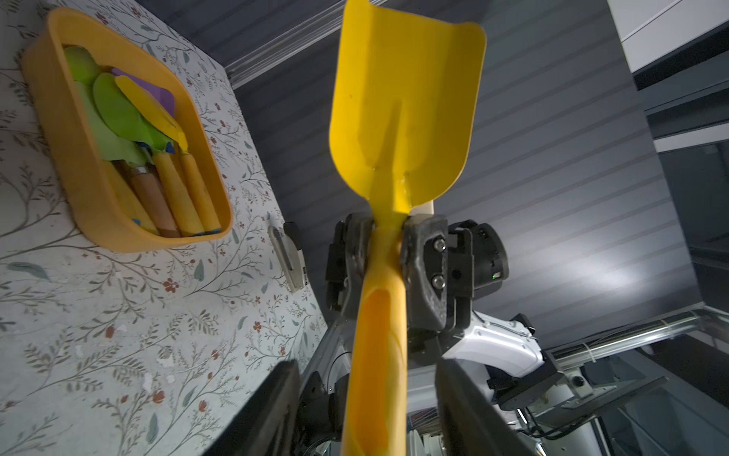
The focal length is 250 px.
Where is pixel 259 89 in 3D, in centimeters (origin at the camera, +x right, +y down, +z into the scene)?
(-29.3, -36.4, 71.6)

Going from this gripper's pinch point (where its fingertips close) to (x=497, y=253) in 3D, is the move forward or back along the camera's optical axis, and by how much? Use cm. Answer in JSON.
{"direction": "forward", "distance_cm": 15.0}

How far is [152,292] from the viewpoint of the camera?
0.960 ft

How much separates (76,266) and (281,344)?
0.315 meters

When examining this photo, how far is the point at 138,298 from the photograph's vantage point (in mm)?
276

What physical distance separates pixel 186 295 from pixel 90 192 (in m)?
0.153

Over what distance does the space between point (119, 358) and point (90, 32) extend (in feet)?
1.044

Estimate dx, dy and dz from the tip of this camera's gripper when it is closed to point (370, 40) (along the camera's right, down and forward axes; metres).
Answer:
(0.004, -0.149, 0.049)

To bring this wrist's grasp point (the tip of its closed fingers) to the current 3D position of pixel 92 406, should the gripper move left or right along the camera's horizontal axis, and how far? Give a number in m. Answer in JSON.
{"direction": "left", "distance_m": 0.228}

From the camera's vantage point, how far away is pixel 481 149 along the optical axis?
65.3cm

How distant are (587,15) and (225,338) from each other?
0.963 meters

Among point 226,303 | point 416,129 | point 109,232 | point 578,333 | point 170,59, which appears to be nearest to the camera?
point 416,129

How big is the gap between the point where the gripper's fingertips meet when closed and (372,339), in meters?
0.011

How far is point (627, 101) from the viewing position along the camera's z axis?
0.598m

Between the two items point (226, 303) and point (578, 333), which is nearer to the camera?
point (226, 303)

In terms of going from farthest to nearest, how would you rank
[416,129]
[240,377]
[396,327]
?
[240,377]
[416,129]
[396,327]

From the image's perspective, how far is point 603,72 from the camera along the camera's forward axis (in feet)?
1.960

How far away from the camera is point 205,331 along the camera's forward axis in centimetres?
33.8

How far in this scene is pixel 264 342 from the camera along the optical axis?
43.6 cm

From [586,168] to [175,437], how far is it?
891 mm

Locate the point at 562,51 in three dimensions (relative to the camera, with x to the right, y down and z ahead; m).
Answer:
(0.469, -0.391, 0.602)

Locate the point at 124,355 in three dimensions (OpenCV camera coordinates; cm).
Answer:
(-23.2, 11.6, 24.7)

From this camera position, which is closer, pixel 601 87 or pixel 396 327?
pixel 396 327

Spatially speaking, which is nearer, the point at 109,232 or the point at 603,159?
the point at 109,232

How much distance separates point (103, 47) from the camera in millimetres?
292

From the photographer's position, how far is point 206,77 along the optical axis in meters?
0.557

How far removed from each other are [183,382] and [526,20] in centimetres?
91.6
